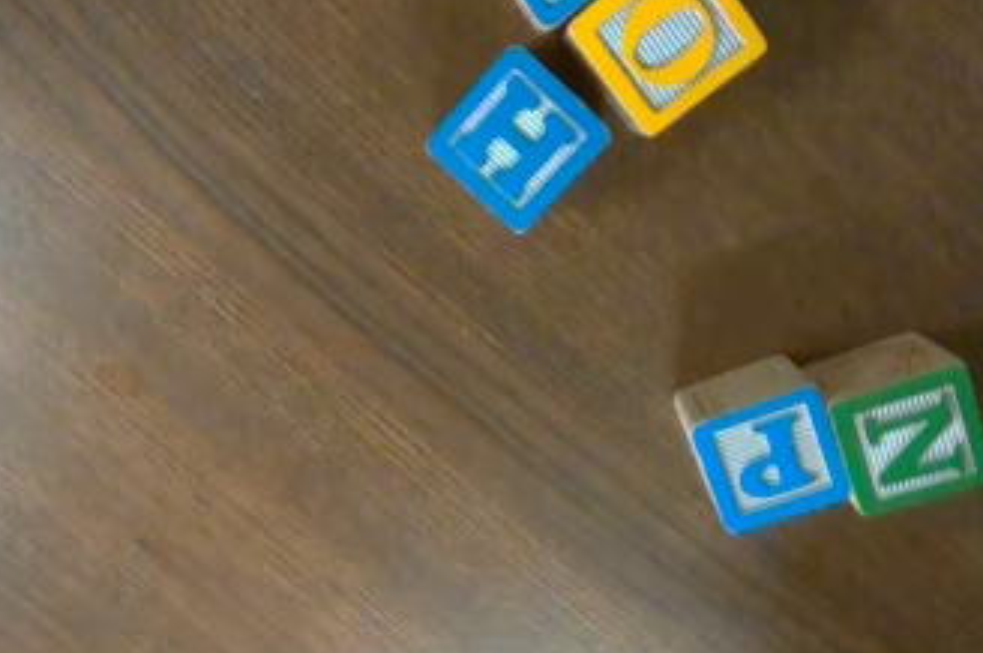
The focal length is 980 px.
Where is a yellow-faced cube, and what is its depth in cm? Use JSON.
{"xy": [663, 34], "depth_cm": 20.5}
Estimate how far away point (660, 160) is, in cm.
24.0
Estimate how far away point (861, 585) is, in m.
0.26
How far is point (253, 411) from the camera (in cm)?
27.8
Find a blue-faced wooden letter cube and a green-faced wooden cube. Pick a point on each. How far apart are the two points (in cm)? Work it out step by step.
Blue-faced wooden letter cube: pixel (756, 420), depth ~ 22.5 cm
Green-faced wooden cube: pixel (894, 387), depth ~ 21.7 cm
Offset in the image plane ~ 2.9 cm
Depth offset = 22.5 - 21.7 = 0.8 cm
Straight-line distance = sqrt(offset in the image plane**2 + depth offset**2) = sqrt(2.9**2 + 0.8**2) = 3.0 cm
